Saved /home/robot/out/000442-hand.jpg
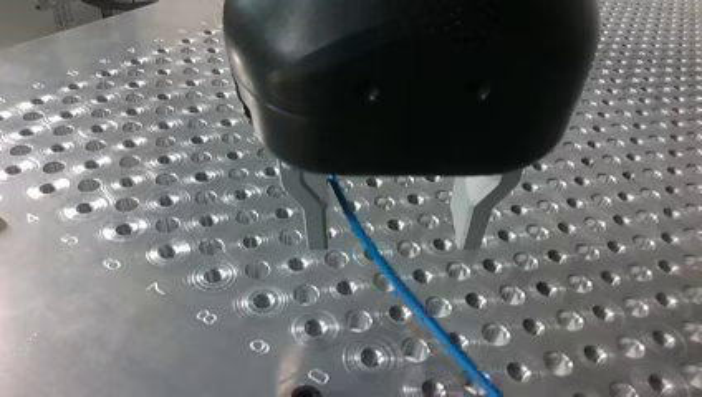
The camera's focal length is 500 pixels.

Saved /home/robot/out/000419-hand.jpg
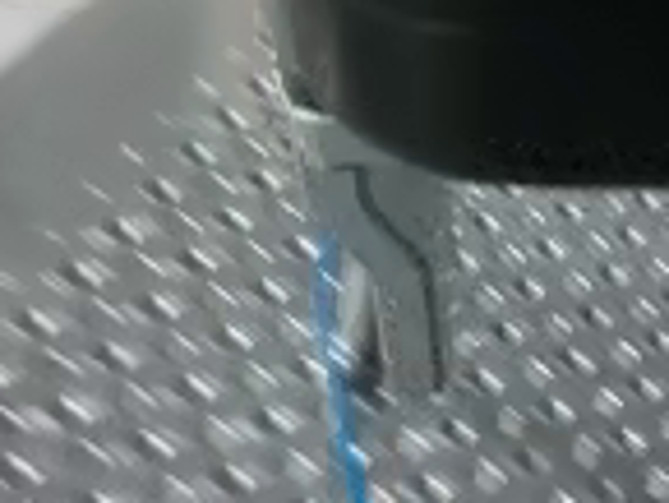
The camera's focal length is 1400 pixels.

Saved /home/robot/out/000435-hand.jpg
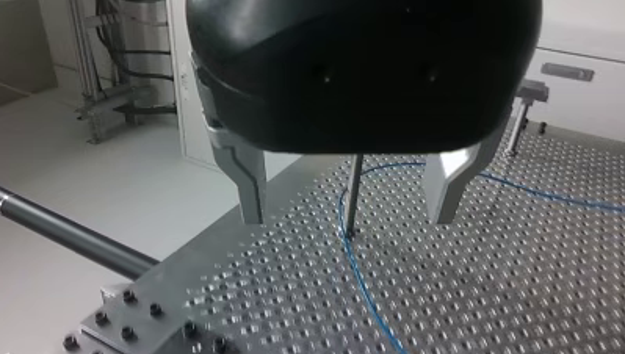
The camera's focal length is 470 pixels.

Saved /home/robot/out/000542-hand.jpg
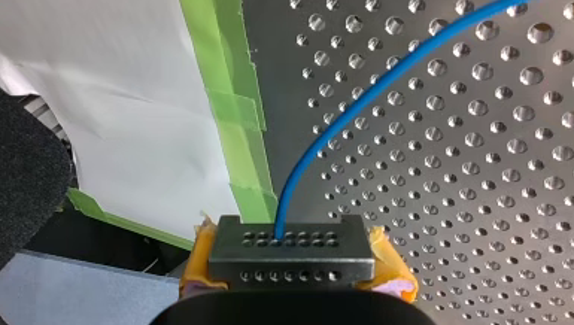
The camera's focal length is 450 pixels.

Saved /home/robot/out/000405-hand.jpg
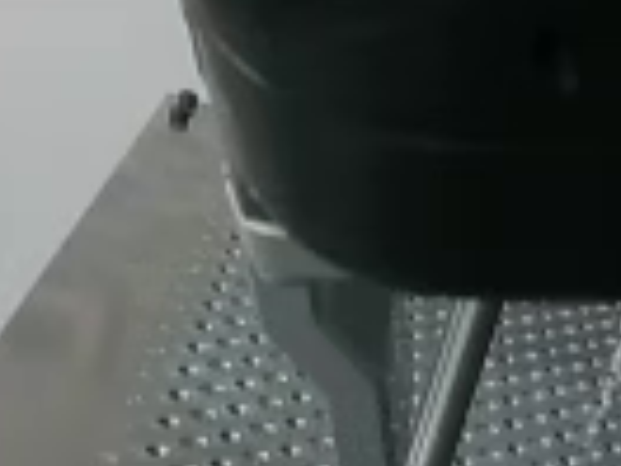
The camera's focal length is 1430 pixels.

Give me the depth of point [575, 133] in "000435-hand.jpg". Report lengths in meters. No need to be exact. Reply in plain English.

Maybe 0.80 m.

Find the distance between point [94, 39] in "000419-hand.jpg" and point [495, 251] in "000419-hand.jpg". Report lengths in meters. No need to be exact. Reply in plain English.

Around 0.14 m.

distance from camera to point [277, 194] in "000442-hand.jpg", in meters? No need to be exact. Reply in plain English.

That's 0.21 m.

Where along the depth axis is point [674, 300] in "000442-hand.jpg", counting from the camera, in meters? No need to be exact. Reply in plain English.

Point [674, 300] in "000442-hand.jpg" sits about 0.18 m away.

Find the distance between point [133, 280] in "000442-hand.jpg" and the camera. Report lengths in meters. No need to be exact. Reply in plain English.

I'd say 0.16 m.

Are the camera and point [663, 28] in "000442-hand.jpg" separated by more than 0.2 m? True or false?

True

